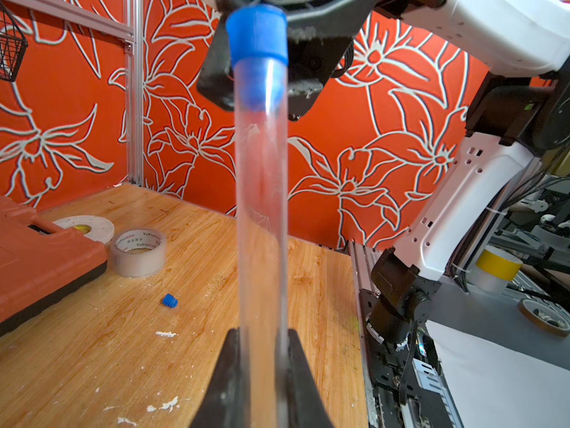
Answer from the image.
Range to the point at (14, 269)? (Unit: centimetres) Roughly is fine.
Roughly 30 centimetres.
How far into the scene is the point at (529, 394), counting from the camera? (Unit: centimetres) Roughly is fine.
I'd estimate 43 centimetres.
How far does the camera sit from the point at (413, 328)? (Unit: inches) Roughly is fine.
That's 17 inches.
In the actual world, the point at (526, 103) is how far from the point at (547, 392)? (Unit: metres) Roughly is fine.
Somewhere around 0.46 metres.
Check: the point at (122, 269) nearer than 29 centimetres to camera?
no
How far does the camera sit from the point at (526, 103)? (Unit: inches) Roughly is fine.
Estimated at 12 inches.
